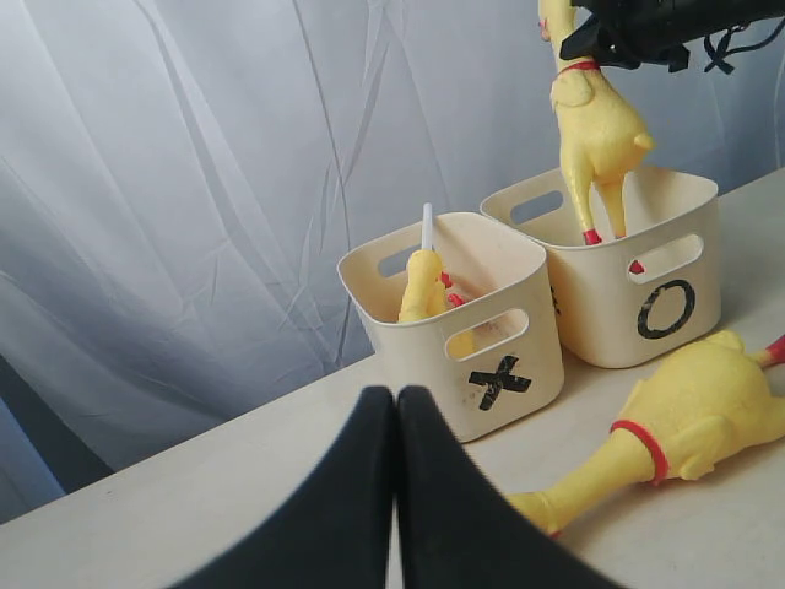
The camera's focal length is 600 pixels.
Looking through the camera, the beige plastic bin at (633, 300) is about 562 mm away.
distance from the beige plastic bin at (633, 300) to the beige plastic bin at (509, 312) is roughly 183 mm
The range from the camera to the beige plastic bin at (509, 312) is 723 mm.
